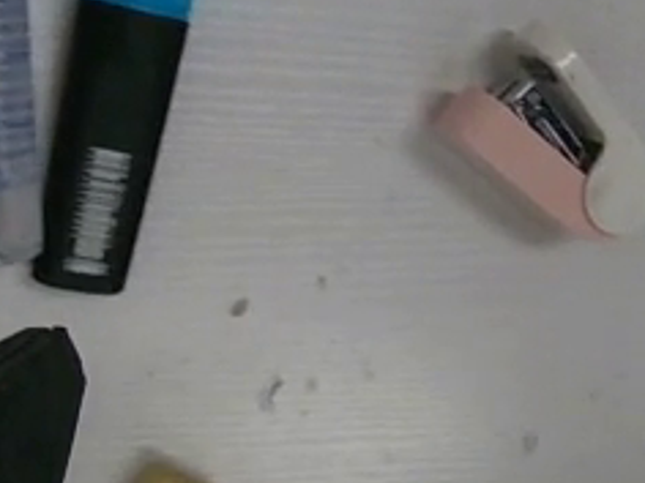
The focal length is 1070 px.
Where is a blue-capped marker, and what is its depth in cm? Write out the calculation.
Position in the image: (121, 85)
Edges: (64, 73), (174, 94)
Apparent size = √((174 − 64)² + (94 − 73)²) = 112 px
Physical size ≈ 2.7 cm
Distance = focal length × physical size ÷ apparent size = 1070 × 2.7 ÷ 112 = 25.8 cm
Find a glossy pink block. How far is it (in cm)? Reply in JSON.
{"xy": [545, 137], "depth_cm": 30.3}
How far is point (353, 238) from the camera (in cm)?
30.9
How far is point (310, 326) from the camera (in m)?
0.31
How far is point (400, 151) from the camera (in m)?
0.31
